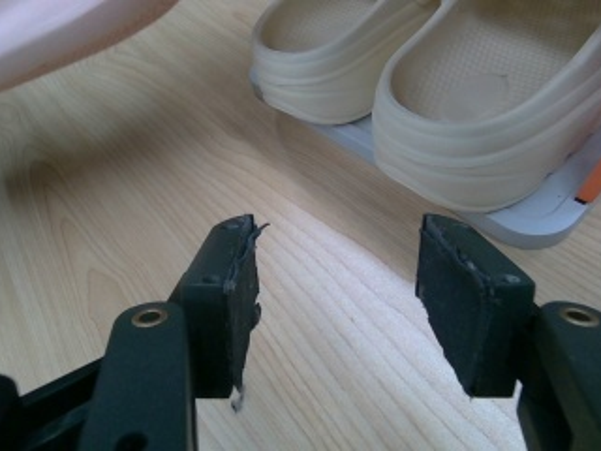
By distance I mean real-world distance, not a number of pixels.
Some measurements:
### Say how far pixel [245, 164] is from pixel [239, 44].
approximately 145 millimetres

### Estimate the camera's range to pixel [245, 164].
approximately 272 millimetres

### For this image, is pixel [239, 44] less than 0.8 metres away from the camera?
yes

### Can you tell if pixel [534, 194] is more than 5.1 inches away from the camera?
yes

